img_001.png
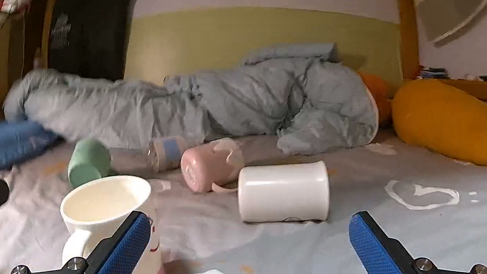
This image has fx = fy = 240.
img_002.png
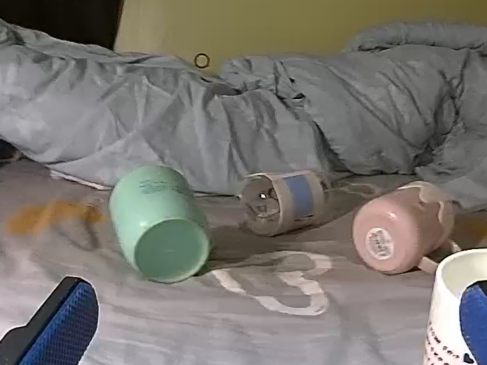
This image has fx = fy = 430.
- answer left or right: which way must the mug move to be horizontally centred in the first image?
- right
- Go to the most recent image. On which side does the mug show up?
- left
